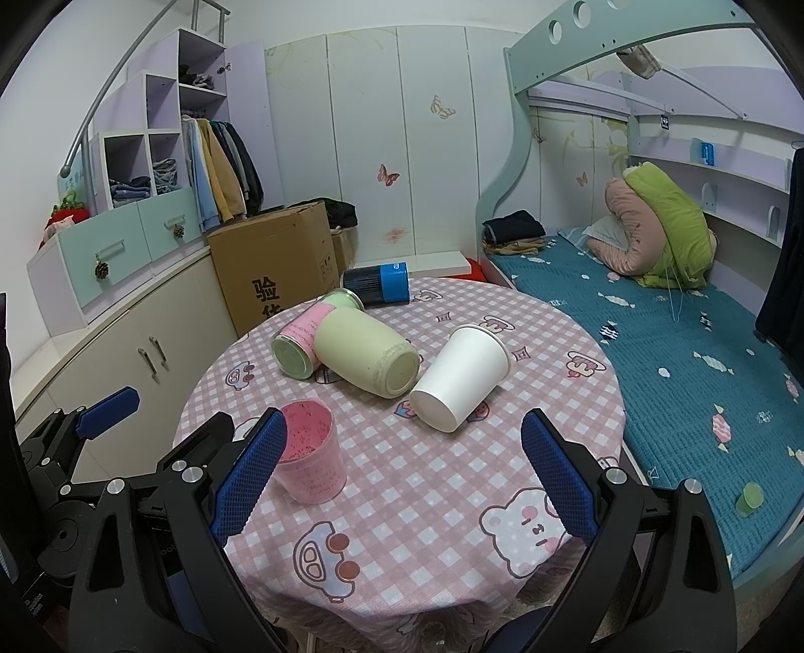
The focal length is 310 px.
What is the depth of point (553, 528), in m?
0.17
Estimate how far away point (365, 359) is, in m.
0.30
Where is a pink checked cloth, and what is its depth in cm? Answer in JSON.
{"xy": [453, 482], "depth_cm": 22.7}
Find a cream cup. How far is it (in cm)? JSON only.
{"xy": [370, 357], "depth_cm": 29.8}
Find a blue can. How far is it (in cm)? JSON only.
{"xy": [377, 284], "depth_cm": 50.1}
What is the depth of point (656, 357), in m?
0.69
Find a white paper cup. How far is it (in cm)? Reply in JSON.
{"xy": [461, 383], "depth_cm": 26.0}
